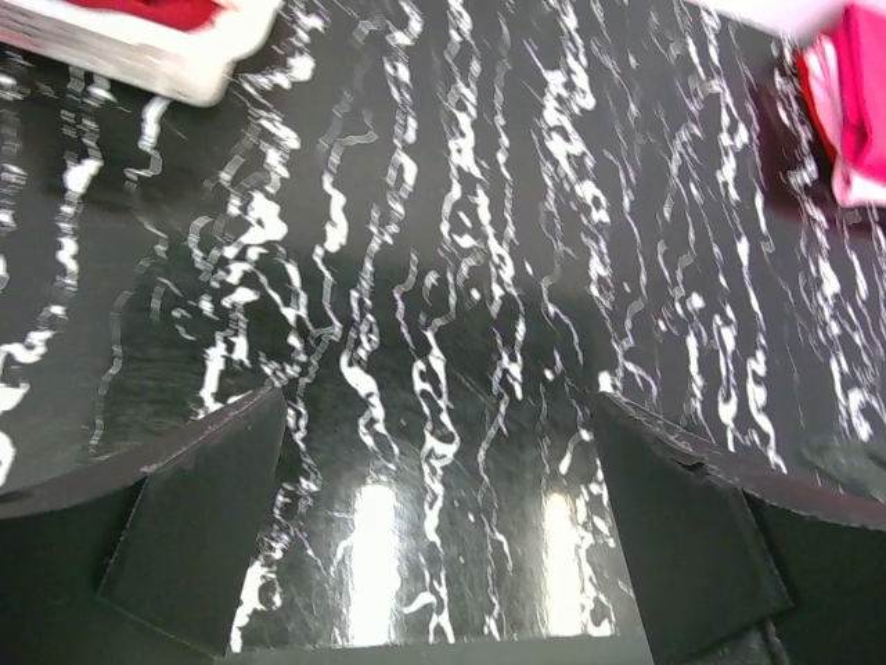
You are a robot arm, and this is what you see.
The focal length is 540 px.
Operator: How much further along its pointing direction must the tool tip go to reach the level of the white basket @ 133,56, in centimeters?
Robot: 28.1 centimeters
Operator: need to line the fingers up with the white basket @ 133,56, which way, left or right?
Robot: left
